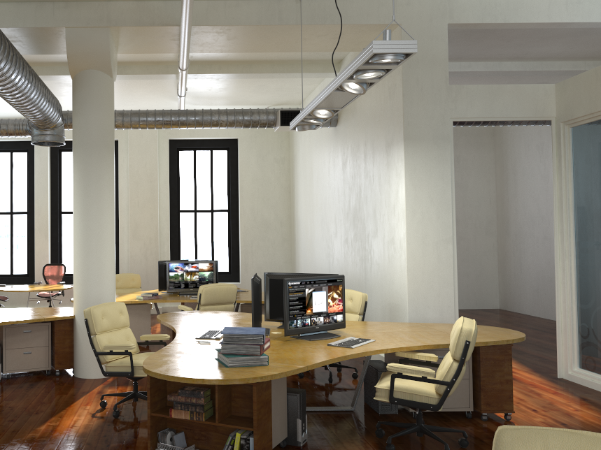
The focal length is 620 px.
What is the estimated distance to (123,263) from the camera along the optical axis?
13535 mm

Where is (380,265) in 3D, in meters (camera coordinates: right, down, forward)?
(1.01, 0.52, 8.41)

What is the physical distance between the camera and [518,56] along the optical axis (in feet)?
34.5

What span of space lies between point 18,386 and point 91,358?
89 cm

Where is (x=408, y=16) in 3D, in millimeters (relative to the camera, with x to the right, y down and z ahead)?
(1225, -2441, 7628)

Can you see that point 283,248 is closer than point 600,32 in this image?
No

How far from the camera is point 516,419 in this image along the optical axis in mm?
6069

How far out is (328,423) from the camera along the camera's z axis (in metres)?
5.69

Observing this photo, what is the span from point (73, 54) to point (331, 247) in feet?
18.2

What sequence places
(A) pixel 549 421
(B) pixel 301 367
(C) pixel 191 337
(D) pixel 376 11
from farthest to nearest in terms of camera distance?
1. (D) pixel 376 11
2. (A) pixel 549 421
3. (C) pixel 191 337
4. (B) pixel 301 367

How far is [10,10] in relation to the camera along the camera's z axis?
6680 millimetres

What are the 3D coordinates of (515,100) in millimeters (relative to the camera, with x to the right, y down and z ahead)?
(2449, -1456, 7859)

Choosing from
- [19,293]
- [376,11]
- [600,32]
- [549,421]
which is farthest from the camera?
[19,293]

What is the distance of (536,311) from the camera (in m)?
13.8

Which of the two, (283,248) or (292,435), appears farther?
(283,248)

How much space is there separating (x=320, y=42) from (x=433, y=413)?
4.63 metres

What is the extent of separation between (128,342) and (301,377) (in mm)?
2301

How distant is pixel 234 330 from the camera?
4624 mm

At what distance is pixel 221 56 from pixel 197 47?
1.52 meters

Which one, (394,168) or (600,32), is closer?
(394,168)

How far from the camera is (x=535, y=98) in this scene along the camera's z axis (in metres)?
7.91

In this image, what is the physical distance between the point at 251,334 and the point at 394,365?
45.5 inches

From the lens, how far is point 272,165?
14274mm
